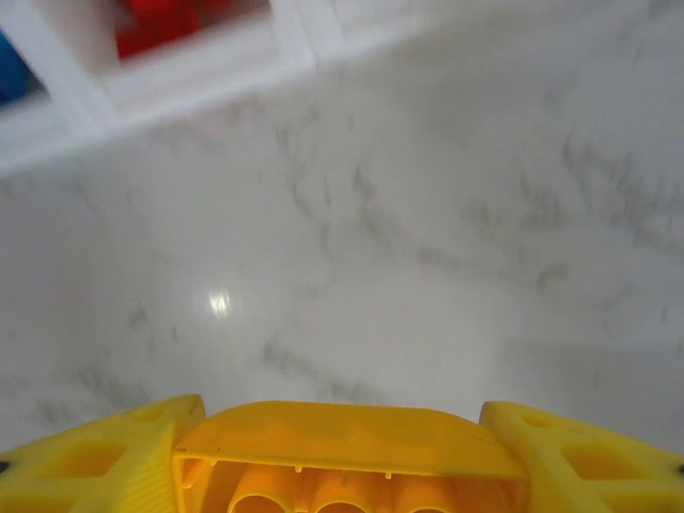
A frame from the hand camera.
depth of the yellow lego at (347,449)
3 inches
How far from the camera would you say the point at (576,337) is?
8 inches
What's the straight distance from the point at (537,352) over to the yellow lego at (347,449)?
6 inches
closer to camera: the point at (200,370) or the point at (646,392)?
the point at (646,392)
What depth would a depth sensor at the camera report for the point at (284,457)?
3 inches
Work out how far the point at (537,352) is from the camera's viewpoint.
8 inches
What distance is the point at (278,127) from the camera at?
9 inches
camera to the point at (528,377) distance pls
8 inches
